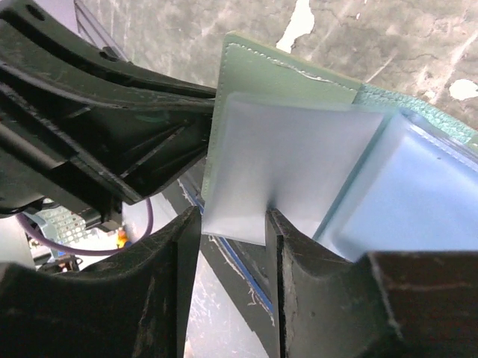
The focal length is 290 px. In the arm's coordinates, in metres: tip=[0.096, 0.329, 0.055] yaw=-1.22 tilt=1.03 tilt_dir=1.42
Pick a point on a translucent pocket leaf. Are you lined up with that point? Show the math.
Translucent pocket leaf: at (284, 164)
Where the gripper would land if lowered vertically: (247, 206)
Gap right in the picture ≈ 0.015 m
Gap up in the picture ≈ 0.027 m
Picture right, in the arm's axes = (cos(yaw), sin(yaw)) = (cos(-1.22), sin(-1.22)) = (0.344, -0.939)
Picture up, in the arm's axes = (-sin(yaw), cos(yaw)) = (0.939, 0.344)
Move = gap right × picture right + gap up × picture up = 0.015 × (0.344, -0.939) + 0.027 × (0.939, 0.344) = (0.031, -0.005) m
New position = tip + move = (0.096, 0.329) + (0.031, -0.005) = (0.127, 0.324) m
Length of the move = √(0.031² + (-0.005)²) = 0.031 m
Lined up (within 0.02 m)? 0.031 ≥ 0.02, so no
